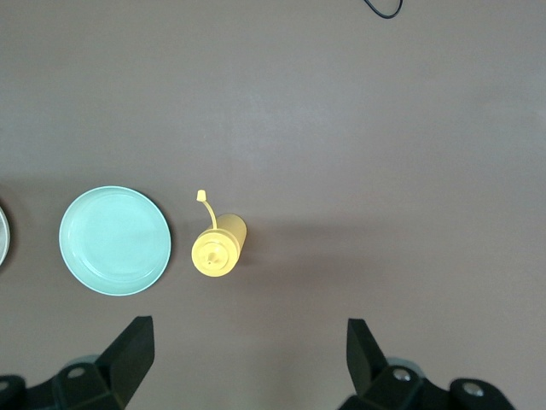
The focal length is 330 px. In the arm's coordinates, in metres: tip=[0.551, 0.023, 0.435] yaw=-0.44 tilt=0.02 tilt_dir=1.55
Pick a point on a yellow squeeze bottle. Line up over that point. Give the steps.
Yellow squeeze bottle: at (217, 248)
Where the gripper would land: (269, 216)
Offset right in the picture ~ -0.065 m
Offset up in the picture ~ -0.019 m
Picture right, in the arm's axes = (cos(yaw), sin(yaw)) = (cos(-0.44), sin(-0.44)) = (0.905, -0.426)
Picture up, in the arm's axes = (-sin(yaw), cos(yaw)) = (0.426, 0.905)
Move = offset right * picture right + offset up * picture up = -0.065 * (0.905, -0.426) + (-0.019) * (0.426, 0.905) = (-0.067, 0.010) m
Target = tip + move = (0.551, 0.023) + (-0.067, 0.010) = (0.484, 0.033) m
Length of the move = sqrt((-0.067)**2 + 0.010**2) = 0.068 m
Lined up before moving (within 0.02 m)? 0.068 >= 0.02, so no
